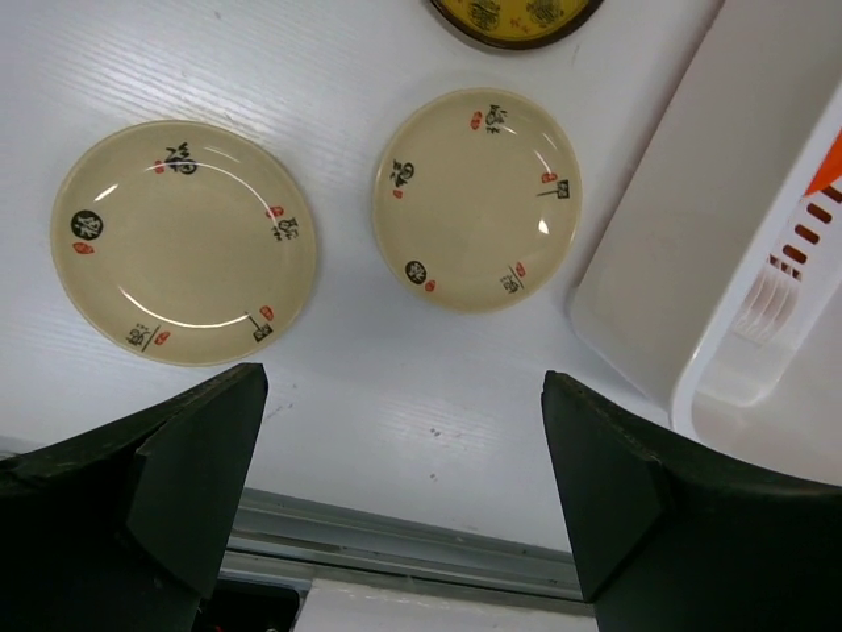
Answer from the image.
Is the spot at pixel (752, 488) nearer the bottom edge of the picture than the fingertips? yes
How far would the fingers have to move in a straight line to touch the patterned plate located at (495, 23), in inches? approx. 11.0 inches
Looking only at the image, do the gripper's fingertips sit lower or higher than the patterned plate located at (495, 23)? lower
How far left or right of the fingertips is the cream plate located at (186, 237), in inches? left by 5.7 inches
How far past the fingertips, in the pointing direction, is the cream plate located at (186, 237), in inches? approx. 6.4 inches
